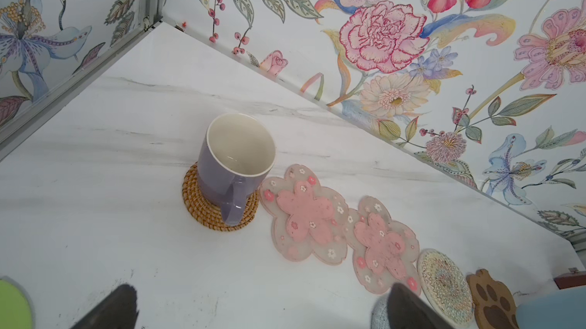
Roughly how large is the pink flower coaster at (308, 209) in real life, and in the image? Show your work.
Actual span ≈ 14.5 cm
Opposite edges: (292, 165), (321, 260)
Span in pixels = √((321 - 292)² + (260 - 165)²) = 99 px
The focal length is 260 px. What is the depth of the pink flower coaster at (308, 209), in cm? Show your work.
Distance = focal length × actual span / span in pixels = 260 × 14.5 / 99 = 38.1 cm
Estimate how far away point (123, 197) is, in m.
0.31
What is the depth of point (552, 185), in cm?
63.5
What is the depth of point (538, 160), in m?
0.60
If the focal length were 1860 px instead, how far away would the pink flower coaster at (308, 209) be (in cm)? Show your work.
Distance = focal length × actual span / span in pixels = 1860 × 14.5 / 99 = 272.4 cm
